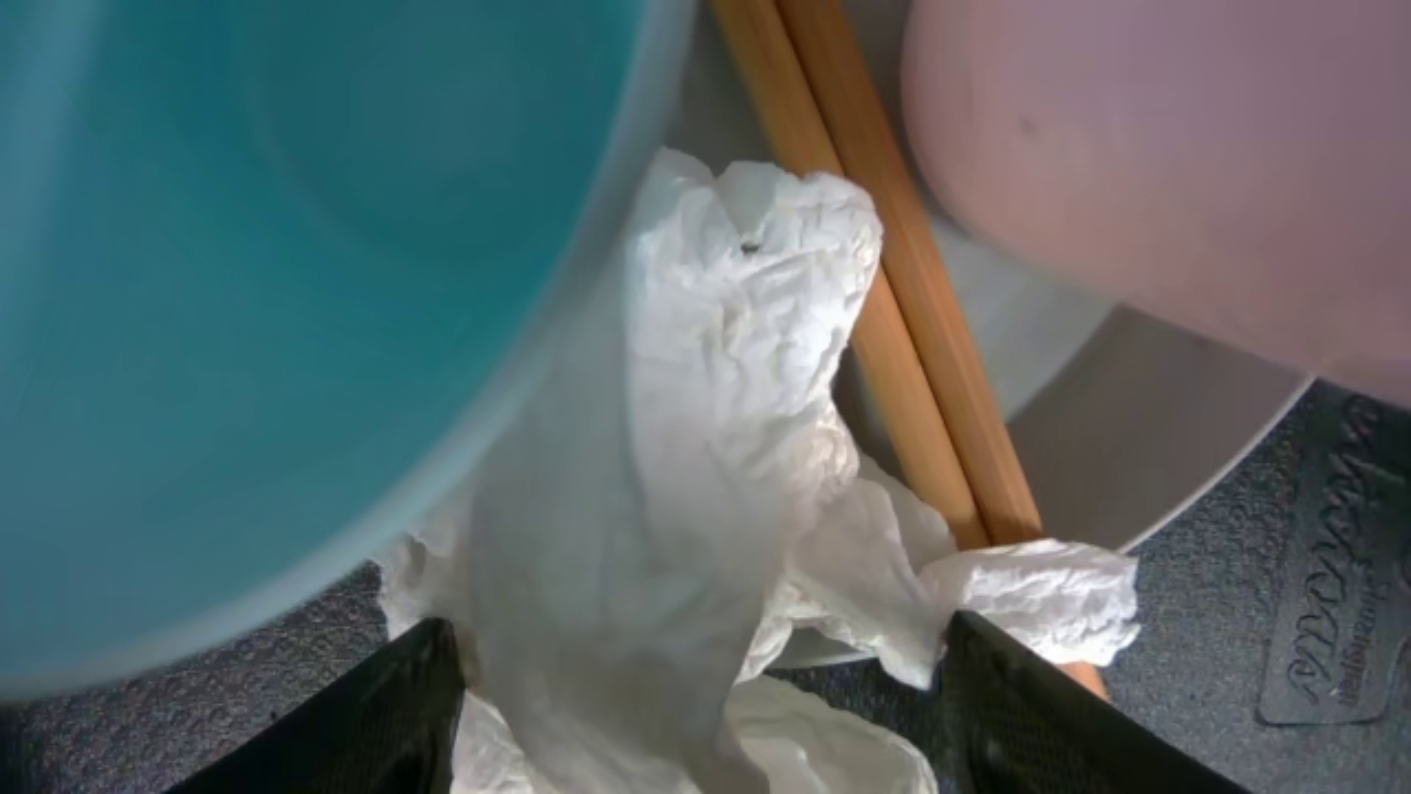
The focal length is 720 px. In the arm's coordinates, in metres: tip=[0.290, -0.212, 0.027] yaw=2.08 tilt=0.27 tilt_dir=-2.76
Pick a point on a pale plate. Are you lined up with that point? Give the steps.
Pale plate: pixel (1147, 444)
Where the gripper would land: (699, 651)
Gap right in the picture ≈ 0.073 m
Gap up in the picture ≈ 0.022 m
Picture right, in the arm's axes = (cos(yaw), sin(yaw)) = (cos(2.08), sin(2.08)) = (-0.487, 0.873)
Picture up, in the arm's axes = (-sin(yaw), cos(yaw)) = (-0.873, -0.487)
Move = gap right * picture right + gap up * picture up = 0.073 * (-0.487, 0.873) + 0.022 * (-0.873, -0.487) = (-0.055, 0.053) m
Target = tip + move = (0.290, -0.212) + (-0.055, 0.053) = (0.235, -0.159) m
Length of the move = sqrt((-0.055)^2 + 0.053^2) = 0.076 m
Lined up (within 0.02 m)? 0.076 >= 0.02, so no
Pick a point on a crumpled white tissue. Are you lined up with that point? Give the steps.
Crumpled white tissue: pixel (686, 466)
Where the gripper would land: (699, 651)
Gap right in the picture ≈ -0.002 m
Gap up in the picture ≈ 0.027 m
Picture right, in the arm's axes = (cos(yaw), sin(yaw)) = (cos(2.08), sin(2.08)) = (-0.487, 0.873)
Picture up, in the arm's axes = (-sin(yaw), cos(yaw)) = (-0.873, -0.487)
Move = gap right * picture right + gap up * picture up = -0.002 * (-0.487, 0.873) + 0.027 * (-0.873, -0.487) = (-0.023, -0.015) m
Target = tip + move = (0.290, -0.212) + (-0.023, -0.015) = (0.267, -0.227) m
Length of the move = sqrt((-0.023)^2 + (-0.015)^2) = 0.027 m
Lined up (within 0.02 m)? 0.027 >= 0.02, so no
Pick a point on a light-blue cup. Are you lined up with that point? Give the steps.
Light-blue cup: pixel (245, 290)
Where the gripper would land: (699, 651)
Gap right in the picture ≈ -0.071 m
Gap up in the picture ≈ 0.045 m
Picture right, in the arm's axes = (cos(yaw), sin(yaw)) = (cos(2.08), sin(2.08)) = (-0.487, 0.873)
Picture up, in the arm's axes = (-sin(yaw), cos(yaw)) = (-0.873, -0.487)
Move = gap right * picture right + gap up * picture up = -0.071 * (-0.487, 0.873) + 0.045 * (-0.873, -0.487) = (-0.005, -0.084) m
Target = tip + move = (0.290, -0.212) + (-0.005, -0.084) = (0.285, -0.296) m
Length of the move = sqrt((-0.005)^2 + (-0.084)^2) = 0.084 m
Lined up (within 0.02 m)? 0.084 >= 0.02, so no
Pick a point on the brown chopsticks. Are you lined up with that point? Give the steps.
Brown chopsticks: pixel (905, 331)
Where the gripper would land: (699, 651)
Gap right in the picture ≈ 0.029 m
Gap up in the picture ≈ 0.041 m
Picture right, in the arm's axes = (cos(yaw), sin(yaw)) = (cos(2.08), sin(2.08)) = (-0.487, 0.873)
Picture up, in the arm's axes = (-sin(yaw), cos(yaw)) = (-0.873, -0.487)
Move = gap right * picture right + gap up * picture up = 0.029 * (-0.487, 0.873) + 0.041 * (-0.873, -0.487) = (-0.050, 0.005) m
Target = tip + move = (0.290, -0.212) + (-0.050, 0.005) = (0.240, -0.207) m
Length of the move = sqrt((-0.050)^2 + 0.005^2) = 0.050 m
Lined up (within 0.02 m)? 0.050 >= 0.02, so no
